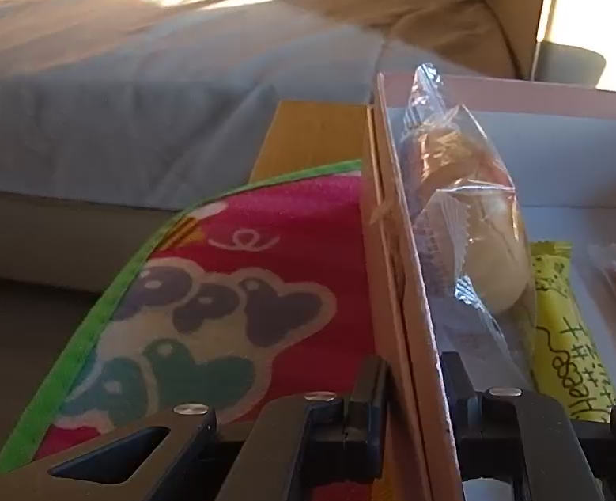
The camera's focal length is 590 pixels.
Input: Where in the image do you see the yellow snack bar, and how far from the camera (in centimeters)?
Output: [570, 336], 18.8 centimeters
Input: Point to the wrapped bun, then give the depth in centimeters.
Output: [467, 224], 16.5 centimeters
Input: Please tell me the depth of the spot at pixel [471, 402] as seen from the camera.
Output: Roughly 9.9 centimeters from the viewpoint.
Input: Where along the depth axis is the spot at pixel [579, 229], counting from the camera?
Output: 25.4 centimeters, roughly.
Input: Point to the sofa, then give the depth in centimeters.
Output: [129, 35], 70.6 centimeters
